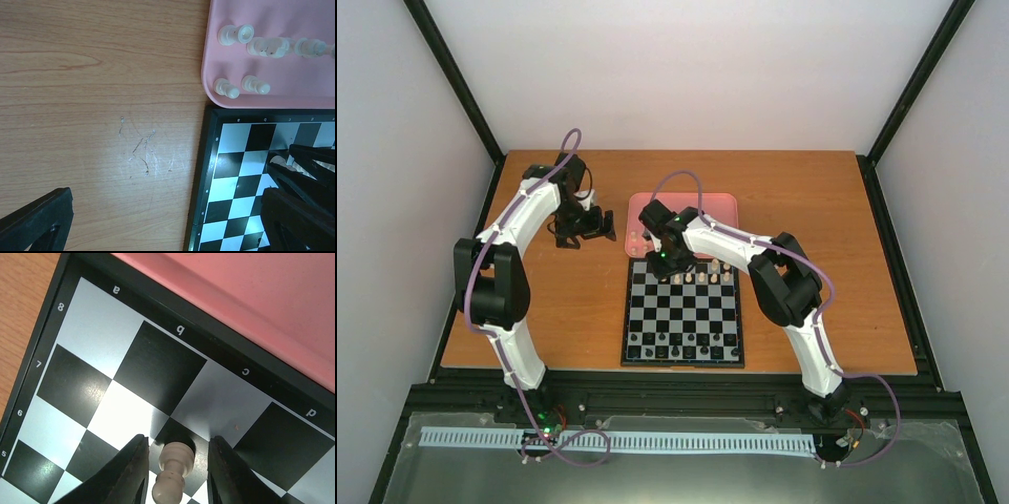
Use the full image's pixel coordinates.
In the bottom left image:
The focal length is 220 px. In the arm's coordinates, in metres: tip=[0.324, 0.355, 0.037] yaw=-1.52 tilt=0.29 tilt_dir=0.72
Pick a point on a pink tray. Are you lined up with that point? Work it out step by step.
Pink tray: pixel (266, 304)
Going straight down, the gripper lands at: (180, 447)
Error right in the picture ≈ 0.034 m
Error up in the picture ≈ 0.061 m
Picture right, in the arm's axes = (cos(yaw), sin(yaw)) = (cos(-1.52), sin(-1.52)) = (0.051, -0.999)
Picture up, in the arm's axes = (-sin(yaw), cos(yaw)) = (0.999, 0.051)
Move = error right · picture right + error up · picture up = 0.034 · (0.051, -0.999) + 0.061 · (0.999, 0.051) = (0.063, -0.031) m
Target = tip + move = (0.324, 0.355) + (0.063, -0.031) = (0.387, 0.324) m
Length of the move = √(0.063² + (-0.031)²) = 0.070 m
Lined up (within 0.02 m)? 0.070 ≥ 0.02, so no
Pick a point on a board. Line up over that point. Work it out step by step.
Board: pixel (84, 376)
Going straight down, the gripper lands at: (180, 447)
Error right in the picture ≈ -0.048 m
Error up in the picture ≈ 0.028 m
Picture right, in the arm's axes = (cos(yaw), sin(yaw)) = (cos(-1.52), sin(-1.52)) = (0.051, -0.999)
Picture up, in the arm's axes = (-sin(yaw), cos(yaw)) = (0.999, 0.051)
Move = error right · picture right + error up · picture up = -0.048 · (0.051, -0.999) + 0.028 · (0.999, 0.051) = (0.026, 0.049) m
Target = tip + move = (0.324, 0.355) + (0.026, 0.049) = (0.350, 0.404) m
Length of the move = √(0.026² + 0.049²) = 0.055 m
Already lined up (within 0.02 m)? 0.055 ≥ 0.02, so no
